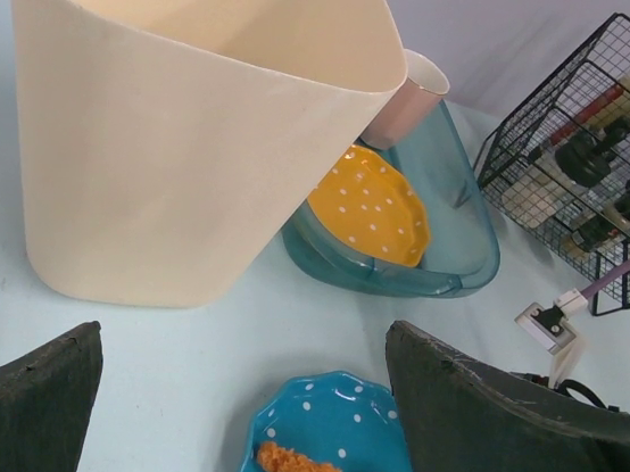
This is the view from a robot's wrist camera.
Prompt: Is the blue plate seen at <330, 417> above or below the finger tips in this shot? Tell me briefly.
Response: In the shot, the blue plate seen at <330, 417> is below the finger tips.

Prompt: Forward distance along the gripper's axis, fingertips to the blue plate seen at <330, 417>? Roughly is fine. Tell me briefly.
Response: Roughly 10cm.

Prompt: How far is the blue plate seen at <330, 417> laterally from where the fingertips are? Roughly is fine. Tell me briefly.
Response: That's 7cm right.

